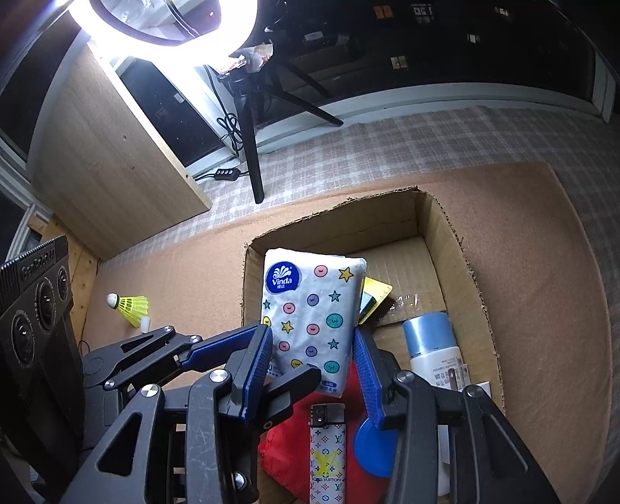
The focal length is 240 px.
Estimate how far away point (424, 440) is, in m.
0.05
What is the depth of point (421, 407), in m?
0.06
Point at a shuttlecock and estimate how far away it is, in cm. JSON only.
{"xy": [132, 306], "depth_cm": 33.4}
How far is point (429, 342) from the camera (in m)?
0.15
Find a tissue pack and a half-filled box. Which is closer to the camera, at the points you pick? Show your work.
Tissue pack: pixel (312, 318), depth ≈ 11.5 cm
Half-filled box: pixel (426, 217), depth ≈ 18.4 cm
Comparison: 11.5 < 18.4
Answer: tissue pack
